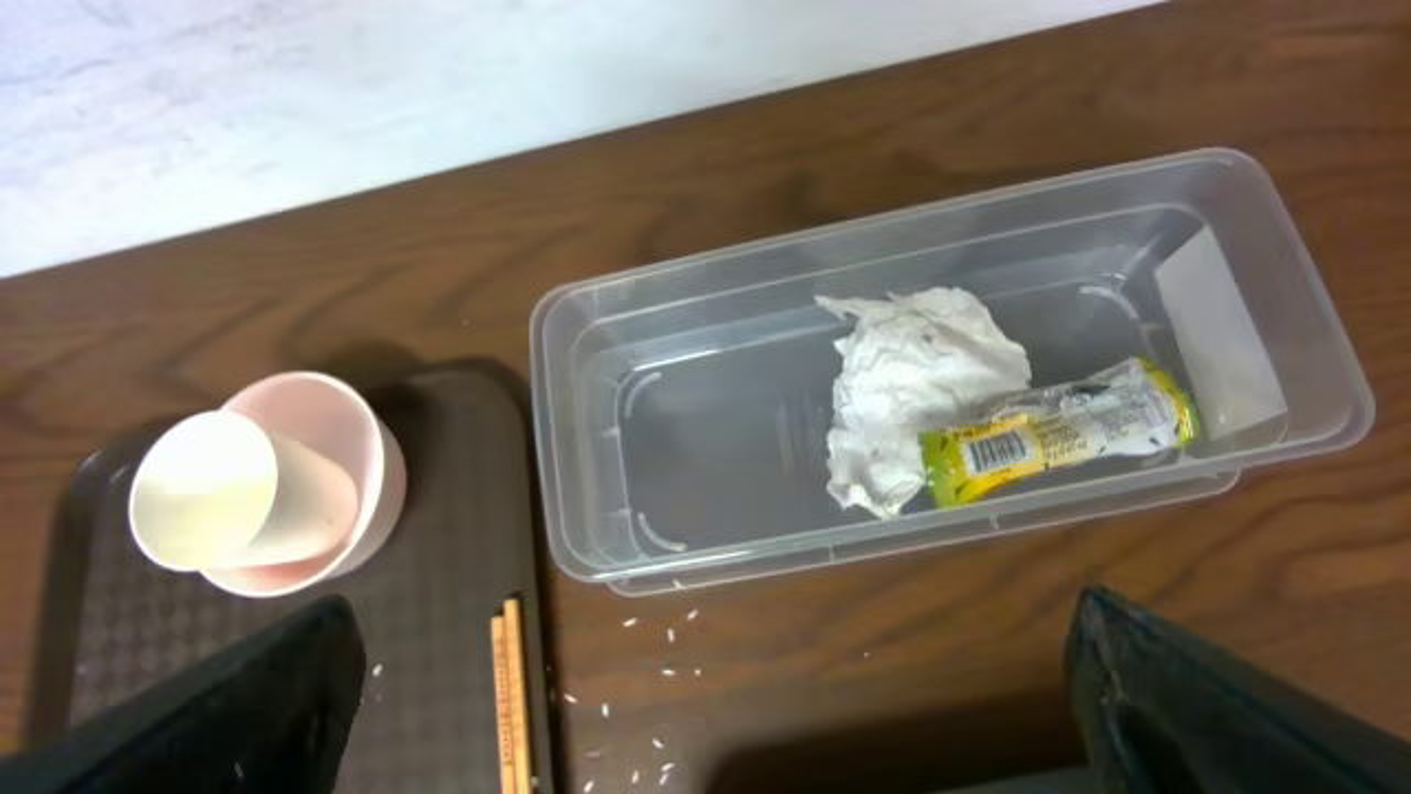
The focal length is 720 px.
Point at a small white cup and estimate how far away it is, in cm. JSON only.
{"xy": [243, 499], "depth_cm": 33.8}
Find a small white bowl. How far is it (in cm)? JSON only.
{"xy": [305, 406], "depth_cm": 40.0}
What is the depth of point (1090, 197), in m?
0.32
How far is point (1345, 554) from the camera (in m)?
0.34
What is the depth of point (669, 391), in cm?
40.9
